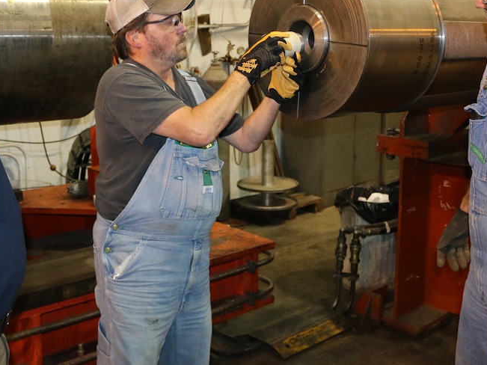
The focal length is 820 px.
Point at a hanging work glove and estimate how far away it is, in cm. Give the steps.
Pixel: (455, 243)
Opposite edges: (450, 268), (461, 210)
Span in the image = sqrt((461 - 450)**2 + (268 - 210)**2) = 59 px
Physical span ~ 17.2 cm
Distance from the camera = focal length * physical span / span in the image = 820 * 17.2 / 59 = 239.1 cm
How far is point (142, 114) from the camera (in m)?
1.936
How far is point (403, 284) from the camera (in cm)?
309.2
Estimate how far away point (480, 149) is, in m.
1.922
